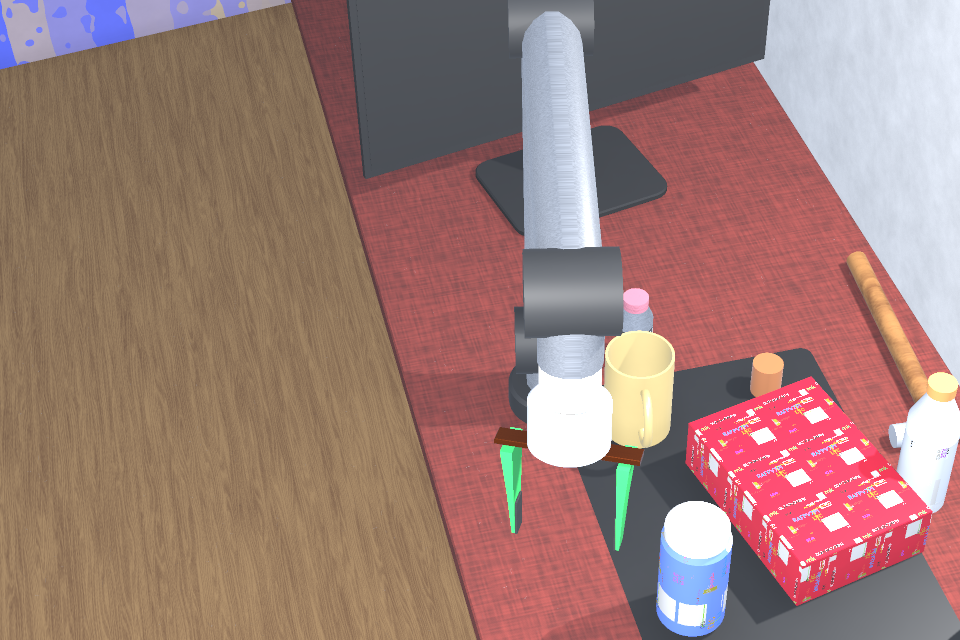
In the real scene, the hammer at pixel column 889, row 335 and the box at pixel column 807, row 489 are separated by 31 cm, point to point.
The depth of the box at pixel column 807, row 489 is 177 cm.
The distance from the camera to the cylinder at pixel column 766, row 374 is 194 cm.
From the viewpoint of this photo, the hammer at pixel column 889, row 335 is 200 cm away.
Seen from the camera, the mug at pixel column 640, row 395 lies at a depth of 186 cm.
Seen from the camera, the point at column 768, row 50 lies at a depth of 308 cm.
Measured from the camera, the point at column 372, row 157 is 209 cm away.
